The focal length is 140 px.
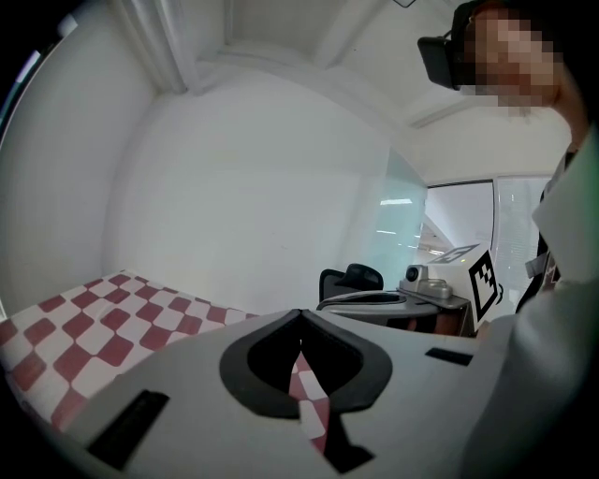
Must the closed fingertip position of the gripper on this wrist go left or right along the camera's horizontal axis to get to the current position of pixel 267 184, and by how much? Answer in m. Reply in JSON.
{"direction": "left", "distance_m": 0.241}

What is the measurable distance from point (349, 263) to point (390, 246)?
545 mm

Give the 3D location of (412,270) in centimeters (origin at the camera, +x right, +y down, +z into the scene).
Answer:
(13.9, 3.6, 14.4)

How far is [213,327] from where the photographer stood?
1.199 ft

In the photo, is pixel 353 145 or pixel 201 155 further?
pixel 353 145

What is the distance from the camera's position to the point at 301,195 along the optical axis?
3.556ft

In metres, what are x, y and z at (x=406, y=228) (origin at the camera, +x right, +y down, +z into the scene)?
(1.247, -0.150, 1.399)

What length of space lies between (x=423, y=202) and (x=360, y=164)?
1060mm

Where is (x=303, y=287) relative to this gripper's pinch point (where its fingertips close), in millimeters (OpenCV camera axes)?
(39, 345, 1080)

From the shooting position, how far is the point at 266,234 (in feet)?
3.454

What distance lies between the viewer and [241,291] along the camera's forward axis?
3.449 ft

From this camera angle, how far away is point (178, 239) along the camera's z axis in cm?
87.7

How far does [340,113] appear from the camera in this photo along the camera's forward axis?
1067 millimetres

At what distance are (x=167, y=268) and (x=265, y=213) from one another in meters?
0.904

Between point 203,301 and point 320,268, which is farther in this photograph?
point 320,268

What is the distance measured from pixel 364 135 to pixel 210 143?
140.2cm

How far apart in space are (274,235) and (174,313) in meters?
0.814

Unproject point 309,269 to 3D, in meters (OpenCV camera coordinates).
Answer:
(0.093, 0.240, 1.182)

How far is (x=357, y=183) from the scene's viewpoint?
3.895 ft

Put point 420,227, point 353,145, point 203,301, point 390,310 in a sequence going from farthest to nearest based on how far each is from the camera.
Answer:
1. point 420,227
2. point 353,145
3. point 203,301
4. point 390,310

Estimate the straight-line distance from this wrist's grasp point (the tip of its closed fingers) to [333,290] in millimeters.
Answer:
844

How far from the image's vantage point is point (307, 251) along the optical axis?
1156 millimetres

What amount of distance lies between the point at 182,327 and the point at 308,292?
40.03 inches

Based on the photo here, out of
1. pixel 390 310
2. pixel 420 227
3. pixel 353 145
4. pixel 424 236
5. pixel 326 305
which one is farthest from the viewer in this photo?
pixel 424 236

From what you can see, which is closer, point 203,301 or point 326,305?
point 326,305

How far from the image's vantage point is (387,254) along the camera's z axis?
54.03 inches

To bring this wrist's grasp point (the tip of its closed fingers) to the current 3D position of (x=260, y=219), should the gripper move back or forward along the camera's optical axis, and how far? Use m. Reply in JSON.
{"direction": "forward", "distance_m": 0.917}
